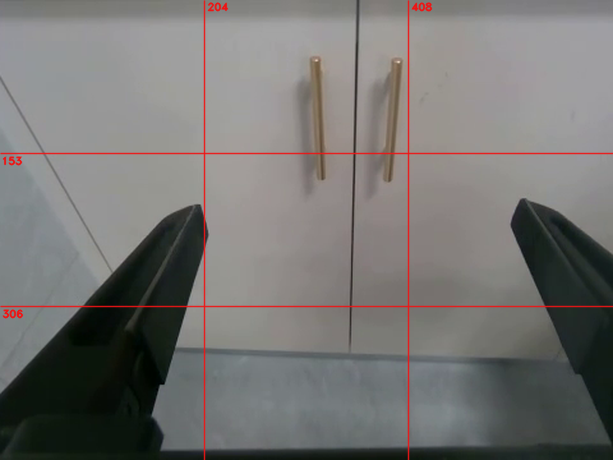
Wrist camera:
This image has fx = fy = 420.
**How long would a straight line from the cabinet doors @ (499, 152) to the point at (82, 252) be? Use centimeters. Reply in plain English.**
Estimated: 60.6 centimeters.

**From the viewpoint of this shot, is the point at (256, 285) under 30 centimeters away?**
no

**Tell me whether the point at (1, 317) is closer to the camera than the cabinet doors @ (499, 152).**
no

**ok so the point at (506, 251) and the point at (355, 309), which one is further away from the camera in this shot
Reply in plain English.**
The point at (355, 309) is farther.

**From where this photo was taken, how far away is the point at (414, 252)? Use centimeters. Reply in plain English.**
Maybe 58.3 centimeters.

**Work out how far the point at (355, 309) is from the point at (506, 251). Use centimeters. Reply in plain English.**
Around 25.8 centimeters.

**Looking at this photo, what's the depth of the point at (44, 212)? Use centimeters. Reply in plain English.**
The camera is 58.5 centimeters from the point at (44, 212).

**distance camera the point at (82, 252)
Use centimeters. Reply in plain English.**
About 65.2 centimeters from the camera.

